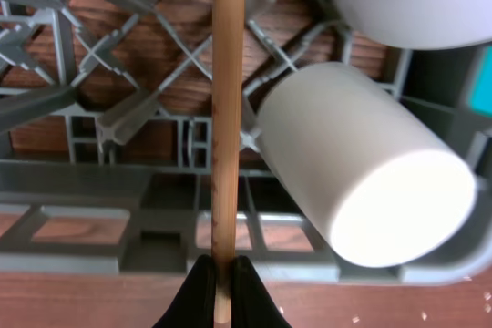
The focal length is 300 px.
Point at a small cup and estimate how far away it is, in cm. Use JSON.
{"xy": [366, 173], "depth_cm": 10.4}
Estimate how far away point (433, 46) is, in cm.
10.3
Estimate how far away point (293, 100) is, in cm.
14.8
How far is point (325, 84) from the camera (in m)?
0.142
